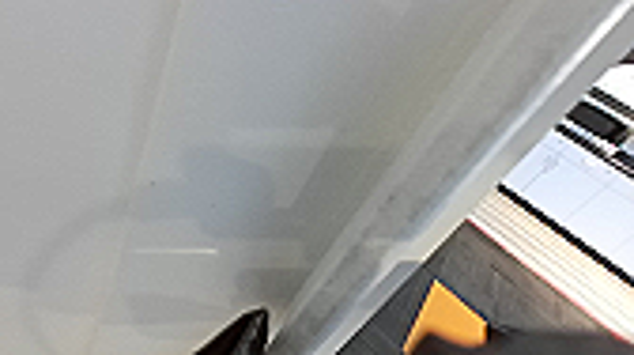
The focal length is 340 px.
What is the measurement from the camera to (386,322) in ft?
4.76

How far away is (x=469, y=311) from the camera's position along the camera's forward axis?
171.5cm

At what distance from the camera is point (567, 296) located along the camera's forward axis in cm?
222.6

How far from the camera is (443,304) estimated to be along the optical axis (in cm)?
161.5
